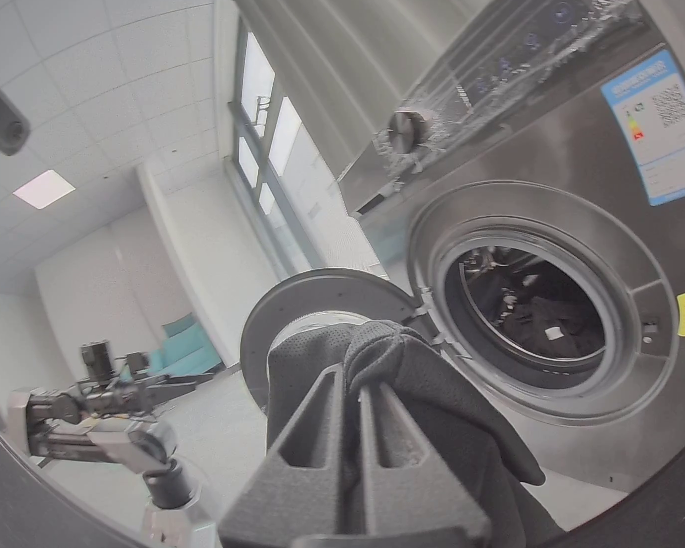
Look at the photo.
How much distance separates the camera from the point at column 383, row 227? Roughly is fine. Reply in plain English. Close to 500 mm.
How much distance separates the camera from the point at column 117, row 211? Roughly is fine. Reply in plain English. Close to 3103 mm.
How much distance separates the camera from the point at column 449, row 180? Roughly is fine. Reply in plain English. Close to 303 mm.
